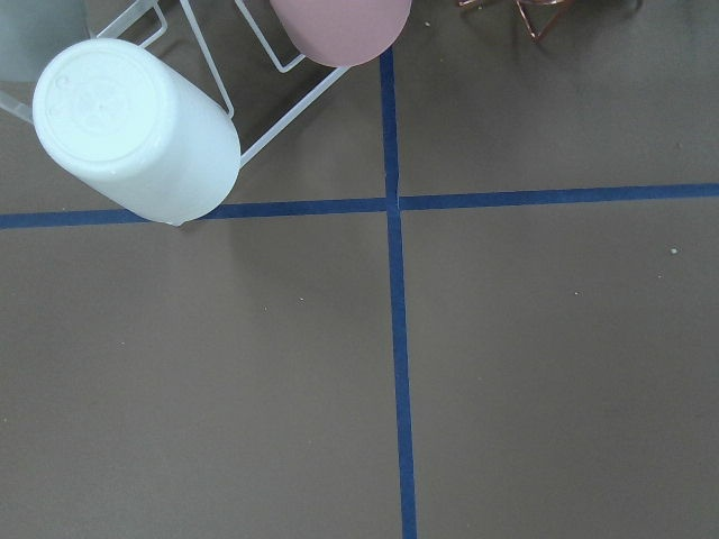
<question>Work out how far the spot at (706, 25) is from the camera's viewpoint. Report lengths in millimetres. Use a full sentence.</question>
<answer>In this image, the depth of the spot at (706, 25) is roughly 373 mm.</answer>
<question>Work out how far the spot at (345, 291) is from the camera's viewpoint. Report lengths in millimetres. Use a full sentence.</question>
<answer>In this image, the depth of the spot at (345, 291) is roughly 365 mm.</answer>
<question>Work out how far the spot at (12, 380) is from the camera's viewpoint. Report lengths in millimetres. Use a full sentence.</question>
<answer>In this image, the depth of the spot at (12, 380) is roughly 360 mm.</answer>
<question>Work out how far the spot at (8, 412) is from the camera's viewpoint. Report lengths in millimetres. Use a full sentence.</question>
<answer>In this image, the depth of the spot at (8, 412) is roughly 360 mm.</answer>
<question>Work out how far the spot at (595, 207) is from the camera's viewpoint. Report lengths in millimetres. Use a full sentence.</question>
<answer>In this image, the depth of the spot at (595, 207) is roughly 369 mm.</answer>
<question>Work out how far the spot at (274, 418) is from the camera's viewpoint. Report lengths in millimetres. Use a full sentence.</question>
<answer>In this image, the depth of the spot at (274, 418) is roughly 362 mm.</answer>
